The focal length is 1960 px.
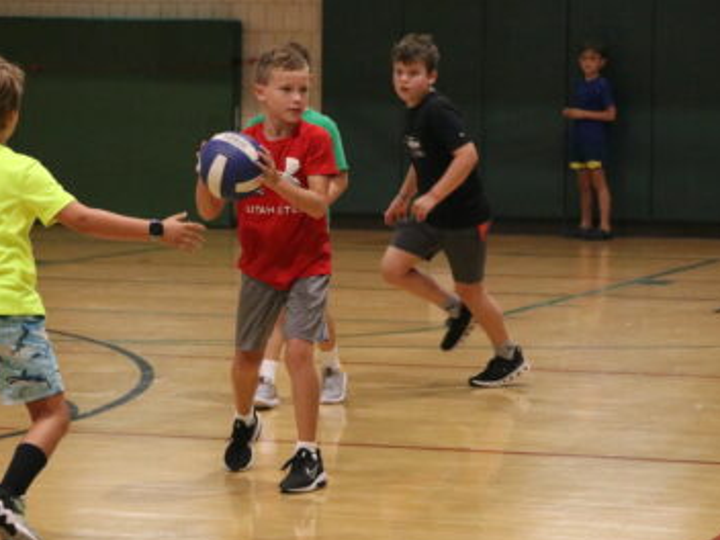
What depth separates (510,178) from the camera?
18.2 m

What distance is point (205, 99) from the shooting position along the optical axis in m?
18.5

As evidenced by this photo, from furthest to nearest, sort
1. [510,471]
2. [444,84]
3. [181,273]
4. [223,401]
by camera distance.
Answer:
[444,84] > [181,273] > [223,401] > [510,471]

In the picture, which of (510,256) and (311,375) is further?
(510,256)

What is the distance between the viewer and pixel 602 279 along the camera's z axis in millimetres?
14187

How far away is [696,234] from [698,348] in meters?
7.70

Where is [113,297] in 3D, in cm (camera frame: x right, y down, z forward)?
(-160, 18, 1268)

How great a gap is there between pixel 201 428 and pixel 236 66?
1083cm

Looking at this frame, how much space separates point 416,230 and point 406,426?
1.50 meters

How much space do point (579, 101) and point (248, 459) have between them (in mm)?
11038

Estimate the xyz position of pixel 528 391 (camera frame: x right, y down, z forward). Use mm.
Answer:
(771, 556, 8958)

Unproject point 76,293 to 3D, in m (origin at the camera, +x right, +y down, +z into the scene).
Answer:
(-1.87, 0.16, 12.88)

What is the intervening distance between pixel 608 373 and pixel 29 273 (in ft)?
14.7

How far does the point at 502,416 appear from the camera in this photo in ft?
27.2

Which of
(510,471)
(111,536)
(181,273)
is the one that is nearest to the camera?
(111,536)

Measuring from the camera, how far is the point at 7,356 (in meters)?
5.53

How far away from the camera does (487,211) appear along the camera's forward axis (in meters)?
9.20

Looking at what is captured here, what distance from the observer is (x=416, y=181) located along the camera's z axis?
30.5 ft

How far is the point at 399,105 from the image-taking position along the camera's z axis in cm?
1821

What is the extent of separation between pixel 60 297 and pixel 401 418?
4.89 metres

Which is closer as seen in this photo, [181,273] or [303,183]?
[303,183]

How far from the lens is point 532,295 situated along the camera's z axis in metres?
13.1

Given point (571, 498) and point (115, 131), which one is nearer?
point (571, 498)
